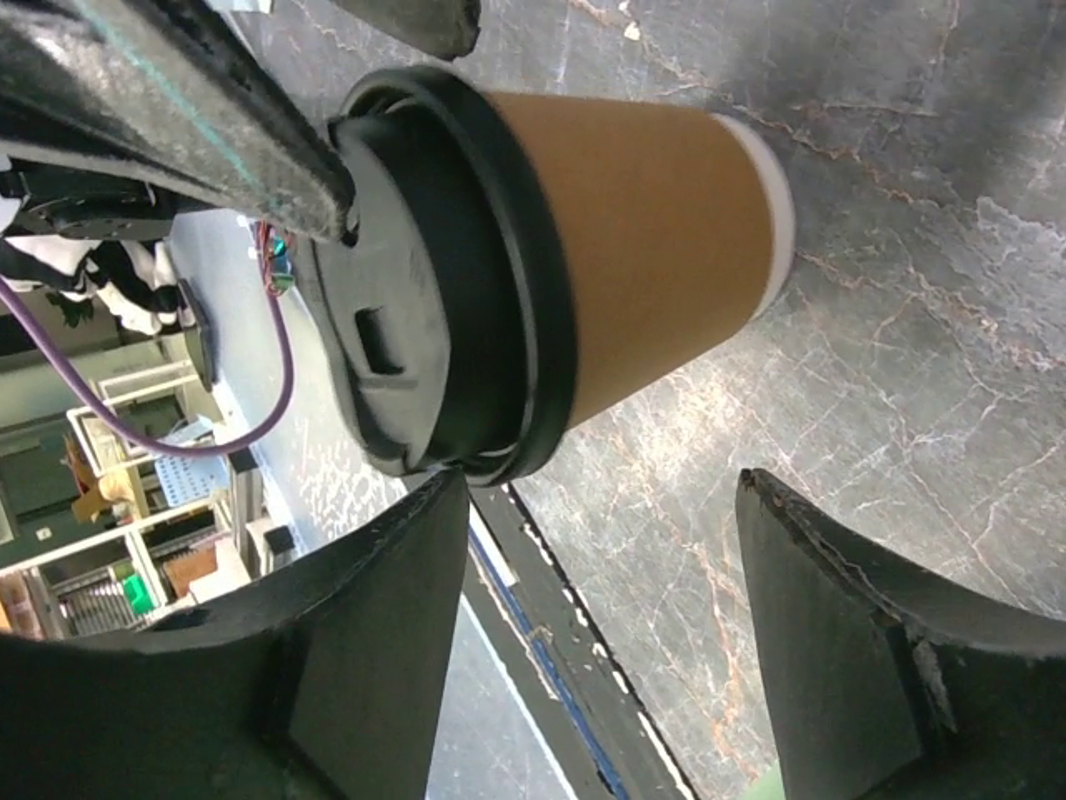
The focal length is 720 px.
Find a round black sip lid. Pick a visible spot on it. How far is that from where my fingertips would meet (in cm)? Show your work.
Where the fingertips would meet: at (601, 483), depth ≈ 15.0 cm
Round black sip lid: at (438, 299), depth ≈ 11.6 cm
Ahead = object depth - fingertip depth = 11.6 - 15.0 = -3.4 cm
Right of the fingertips ≈ -2.6 cm
Down from the fingertips ≈ -3.3 cm
Straight-line distance = √(ahead² + right² + down²) = √((-3.4)² + (-2.6)² + (-3.3)²) = 5.4 cm
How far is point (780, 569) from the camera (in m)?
0.11
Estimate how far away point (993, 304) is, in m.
0.15
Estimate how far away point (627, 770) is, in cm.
35.0
